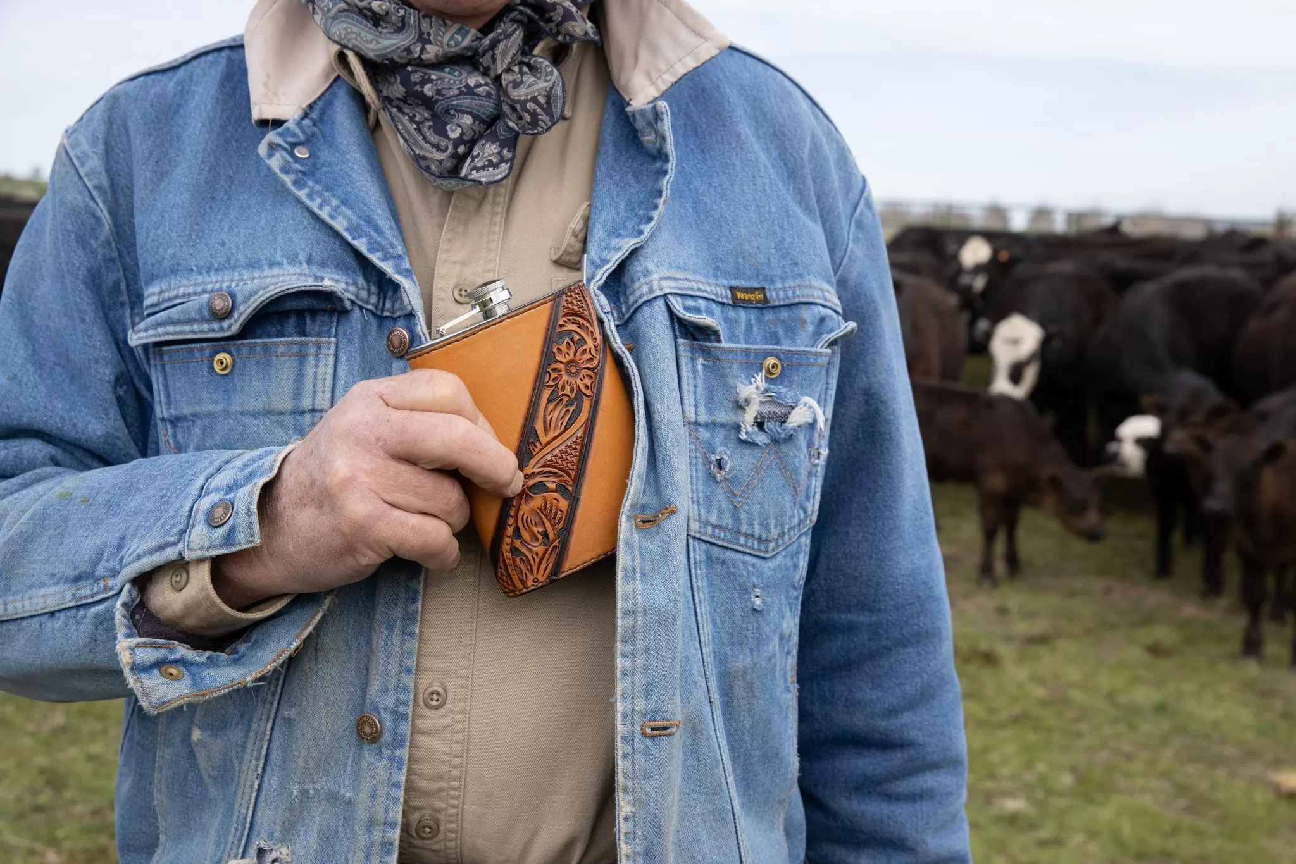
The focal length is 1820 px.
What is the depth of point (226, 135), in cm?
97.2
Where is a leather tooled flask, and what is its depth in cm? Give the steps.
Pixel: (546, 430)
Opposite edges: (502, 283), (564, 575)
Size in the image = √((564 − 502)² + (575 − 283)²) = 299 px
Physical size ≈ 14.7 cm
Distance = focal length × physical size ÷ size in the image = 1820 × 14.7 ÷ 299 = 89.5 cm
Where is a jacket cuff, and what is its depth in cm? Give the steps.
Pixel: (209, 541)
Opposite edges: (175, 706), (266, 450)
Size in the image = √((266 − 175)² + (706 − 450)²) = 272 px
Physical size ≈ 13.1 cm
Distance = focal length × physical size ÷ size in the image = 1820 × 13.1 ÷ 272 = 87.7 cm
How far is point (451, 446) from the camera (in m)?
0.840
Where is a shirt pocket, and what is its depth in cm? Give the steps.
Pixel: (757, 417)
Opposite edges: (752, 552), (757, 311)
Size in the image = √((757 − 752)² + (552 − 311)²) = 241 px
Physical size ≈ 13.0 cm
Distance = focal length × physical size ÷ size in the image = 1820 × 13.0 ÷ 241 = 98.2 cm
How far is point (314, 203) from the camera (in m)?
0.937
